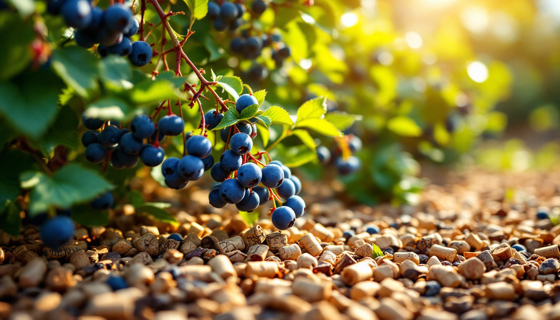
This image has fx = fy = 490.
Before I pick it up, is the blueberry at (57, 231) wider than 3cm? No.
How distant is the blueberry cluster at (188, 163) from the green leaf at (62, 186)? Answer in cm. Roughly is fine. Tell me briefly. Approximately 7cm.
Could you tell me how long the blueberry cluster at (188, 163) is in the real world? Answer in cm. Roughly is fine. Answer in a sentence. I make the blueberry cluster at (188, 163) about 3cm.
